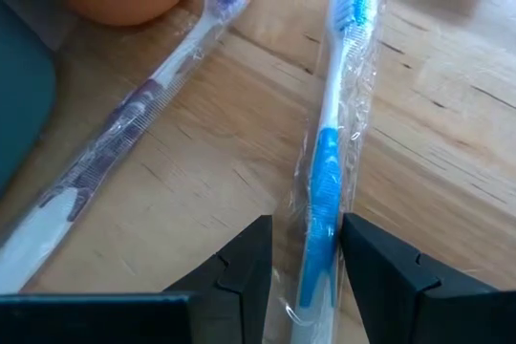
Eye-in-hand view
Q: The teal bin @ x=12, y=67 — depth?
A) 4.8 cm
B) 10.2 cm
A: B) 10.2 cm
Q: The blue toothbrush @ x=327, y=165 — depth?
A) 17.7 cm
B) 10.5 cm
A: B) 10.5 cm
Q: How should the TCP move vertically in its camera image, up or down, to point straight at the teal bin?
A) down
B) up
A: B) up
Q: how far sideways is the blue toothbrush @ x=327, y=165 from the tool tip
Give it in cm.
A: 0.4 cm to the right
